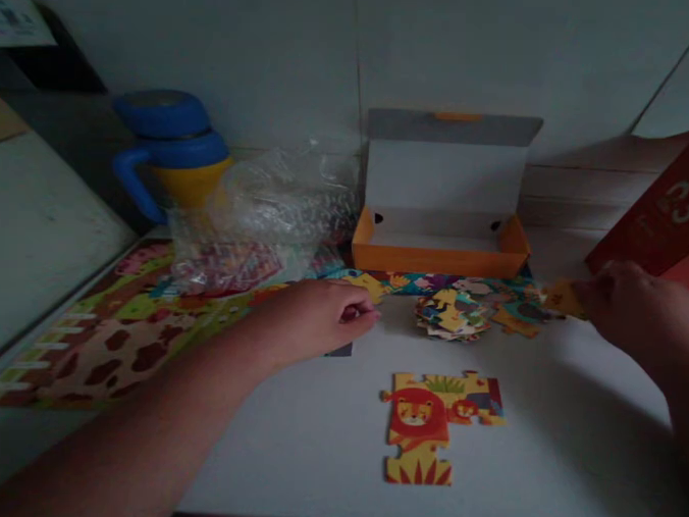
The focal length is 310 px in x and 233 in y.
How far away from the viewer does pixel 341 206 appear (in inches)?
18.16

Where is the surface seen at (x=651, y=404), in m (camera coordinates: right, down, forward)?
(0.292, 0.181, 0.233)

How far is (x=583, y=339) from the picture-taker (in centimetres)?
30.2

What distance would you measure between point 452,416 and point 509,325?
15.5cm

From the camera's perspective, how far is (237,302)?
0.40m

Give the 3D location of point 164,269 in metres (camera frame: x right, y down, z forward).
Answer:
(-0.236, 0.024, 0.468)

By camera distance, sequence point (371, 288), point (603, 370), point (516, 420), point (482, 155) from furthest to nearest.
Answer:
point (482, 155) → point (371, 288) → point (603, 370) → point (516, 420)

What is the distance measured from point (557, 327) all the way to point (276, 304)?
312mm

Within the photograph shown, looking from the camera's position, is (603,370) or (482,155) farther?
(482,155)

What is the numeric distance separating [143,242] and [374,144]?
0.39 m

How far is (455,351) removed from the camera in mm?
311

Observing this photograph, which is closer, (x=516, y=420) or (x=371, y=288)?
(x=516, y=420)

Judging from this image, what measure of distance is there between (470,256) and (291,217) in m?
0.24

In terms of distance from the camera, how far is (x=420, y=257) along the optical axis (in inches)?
16.79

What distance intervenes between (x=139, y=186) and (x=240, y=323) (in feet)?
1.00

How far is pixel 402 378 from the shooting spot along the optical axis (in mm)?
290

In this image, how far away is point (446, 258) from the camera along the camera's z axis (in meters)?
0.42

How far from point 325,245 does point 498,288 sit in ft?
0.85

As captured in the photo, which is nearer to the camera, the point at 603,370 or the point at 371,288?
the point at 603,370

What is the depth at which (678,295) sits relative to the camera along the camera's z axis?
9.09 inches

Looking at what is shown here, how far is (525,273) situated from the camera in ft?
1.32

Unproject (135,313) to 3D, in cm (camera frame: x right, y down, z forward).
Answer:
(-23.8, 8.8, 40.0)

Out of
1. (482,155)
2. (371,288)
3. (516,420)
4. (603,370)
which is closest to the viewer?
(516,420)
